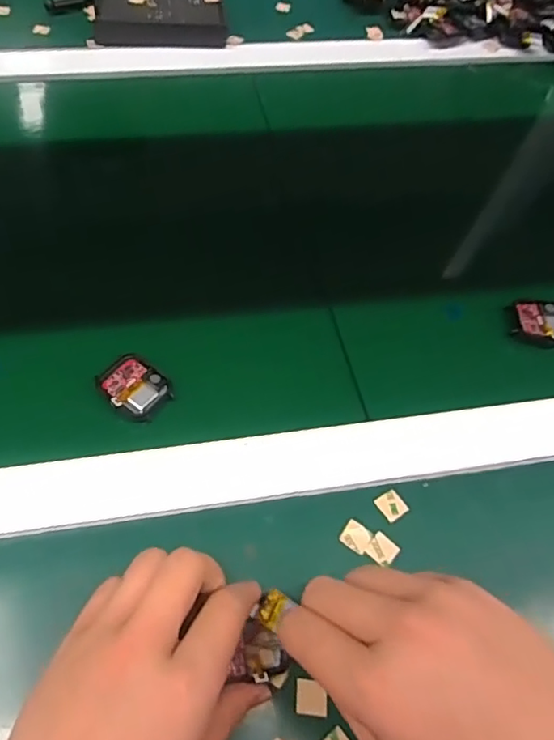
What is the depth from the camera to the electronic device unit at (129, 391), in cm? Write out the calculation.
Edge pixels: (114, 362), (155, 410)
Physical span across the line of sight ~ 4.2 cm
Apparent span = sqrt((155 - 114)**2 + (410 - 362)**2) = 63 px
Focal length ~ 560 px
Distance from the camera = focal length * physical span / apparent span = 560 * 4.2 / 63 = 37.3 cm
